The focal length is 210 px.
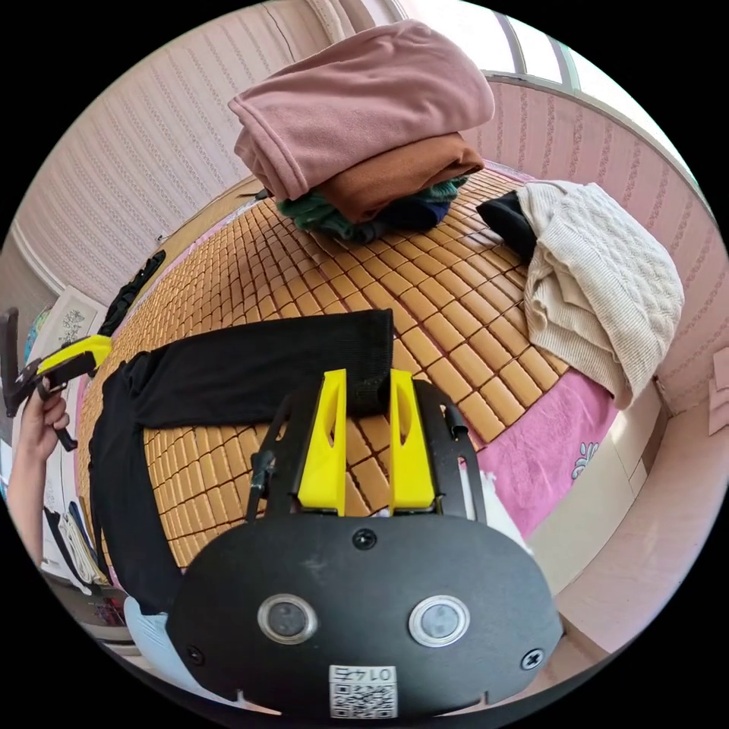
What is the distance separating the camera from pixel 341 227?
9.38 inches

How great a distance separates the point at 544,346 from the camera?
0.142 metres

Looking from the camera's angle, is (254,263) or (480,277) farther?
(254,263)

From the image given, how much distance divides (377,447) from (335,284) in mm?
177

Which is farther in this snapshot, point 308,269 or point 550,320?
point 308,269

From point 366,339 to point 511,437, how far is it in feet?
0.463

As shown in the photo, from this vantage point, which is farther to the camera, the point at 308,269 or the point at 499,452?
the point at 308,269

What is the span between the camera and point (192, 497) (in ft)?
0.521

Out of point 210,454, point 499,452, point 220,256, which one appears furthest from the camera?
point 220,256

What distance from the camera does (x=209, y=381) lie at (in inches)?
8.14

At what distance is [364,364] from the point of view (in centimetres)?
17.5

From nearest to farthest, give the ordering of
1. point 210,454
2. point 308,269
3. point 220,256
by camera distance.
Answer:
point 210,454
point 308,269
point 220,256

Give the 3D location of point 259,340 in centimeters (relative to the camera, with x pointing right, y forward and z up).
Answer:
(-11.7, 21.2, 3.3)

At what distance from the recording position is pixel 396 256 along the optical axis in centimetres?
22.4

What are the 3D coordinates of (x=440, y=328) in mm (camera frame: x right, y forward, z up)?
(64, 175, 36)

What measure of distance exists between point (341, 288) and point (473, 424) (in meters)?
0.186

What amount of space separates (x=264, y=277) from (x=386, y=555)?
33.2cm

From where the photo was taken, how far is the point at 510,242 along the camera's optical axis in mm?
190

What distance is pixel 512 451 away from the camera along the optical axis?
0.124 m

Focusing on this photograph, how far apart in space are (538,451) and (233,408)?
269mm

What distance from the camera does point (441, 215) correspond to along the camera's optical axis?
219mm

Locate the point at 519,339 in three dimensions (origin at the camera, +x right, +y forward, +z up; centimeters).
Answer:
(13.1, 15.4, 2.7)

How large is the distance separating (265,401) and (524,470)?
22.1 cm
